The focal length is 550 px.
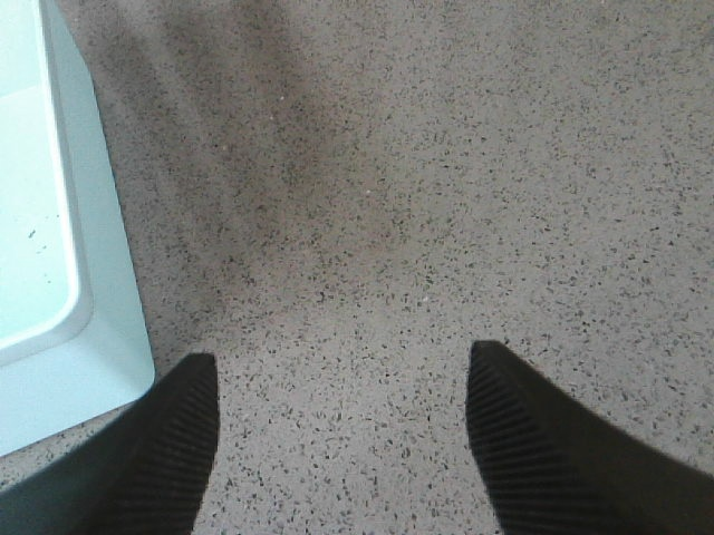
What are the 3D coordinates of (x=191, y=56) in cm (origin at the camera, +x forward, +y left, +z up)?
(45.3, 13.7, 15.4)

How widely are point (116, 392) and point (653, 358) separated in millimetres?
271

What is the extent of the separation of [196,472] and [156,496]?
0.062 ft

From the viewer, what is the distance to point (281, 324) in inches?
12.27

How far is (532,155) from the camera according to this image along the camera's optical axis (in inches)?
14.16

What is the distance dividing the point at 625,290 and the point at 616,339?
3.1cm

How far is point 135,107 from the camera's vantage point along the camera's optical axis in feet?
1.399

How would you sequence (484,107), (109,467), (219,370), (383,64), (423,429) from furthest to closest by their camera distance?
(383,64) → (484,107) → (219,370) → (423,429) → (109,467)

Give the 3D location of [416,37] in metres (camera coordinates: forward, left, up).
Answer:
(0.437, -0.047, 0.163)

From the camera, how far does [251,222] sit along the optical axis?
0.354 metres

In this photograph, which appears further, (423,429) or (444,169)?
(444,169)

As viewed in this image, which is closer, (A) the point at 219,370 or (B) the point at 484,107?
(A) the point at 219,370

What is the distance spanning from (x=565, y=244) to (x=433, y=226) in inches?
3.03

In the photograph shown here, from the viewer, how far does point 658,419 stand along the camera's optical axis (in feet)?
0.866

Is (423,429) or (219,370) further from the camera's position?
(219,370)

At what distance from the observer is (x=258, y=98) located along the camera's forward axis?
1.369 feet

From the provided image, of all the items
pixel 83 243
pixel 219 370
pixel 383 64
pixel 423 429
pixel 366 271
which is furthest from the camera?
pixel 383 64

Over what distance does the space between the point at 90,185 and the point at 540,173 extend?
0.877 ft

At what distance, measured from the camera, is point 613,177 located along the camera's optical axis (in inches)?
13.54

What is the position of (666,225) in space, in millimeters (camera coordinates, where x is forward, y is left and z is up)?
(321, -180, 10)

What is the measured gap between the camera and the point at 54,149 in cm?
26.1

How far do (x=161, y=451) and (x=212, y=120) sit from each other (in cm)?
35.6

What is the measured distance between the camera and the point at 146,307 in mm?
327
